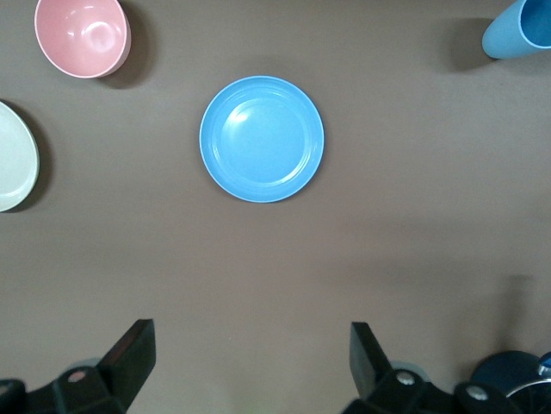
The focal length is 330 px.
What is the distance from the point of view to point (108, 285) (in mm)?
615

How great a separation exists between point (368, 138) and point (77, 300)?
607 millimetres

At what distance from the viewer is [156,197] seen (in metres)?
0.58

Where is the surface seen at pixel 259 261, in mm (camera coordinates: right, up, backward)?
(-32, -95, -593)

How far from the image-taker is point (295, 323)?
0.61 m

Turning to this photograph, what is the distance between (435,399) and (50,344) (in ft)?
2.50

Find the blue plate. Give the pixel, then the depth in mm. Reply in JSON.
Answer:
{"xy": [261, 140], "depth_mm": 548}

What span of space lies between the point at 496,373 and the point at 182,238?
599mm

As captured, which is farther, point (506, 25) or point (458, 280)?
point (458, 280)

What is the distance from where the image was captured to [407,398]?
9.5 cm

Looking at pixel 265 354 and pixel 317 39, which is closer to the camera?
pixel 317 39

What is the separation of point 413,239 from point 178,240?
0.41 metres

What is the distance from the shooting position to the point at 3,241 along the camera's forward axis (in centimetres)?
60.7

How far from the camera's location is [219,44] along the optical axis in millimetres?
528

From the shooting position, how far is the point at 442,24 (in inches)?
20.01

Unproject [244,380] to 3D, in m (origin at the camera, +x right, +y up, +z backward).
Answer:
(-0.065, -0.334, -0.642)

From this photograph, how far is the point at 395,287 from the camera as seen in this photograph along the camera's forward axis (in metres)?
0.59

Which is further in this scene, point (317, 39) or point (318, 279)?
point (318, 279)
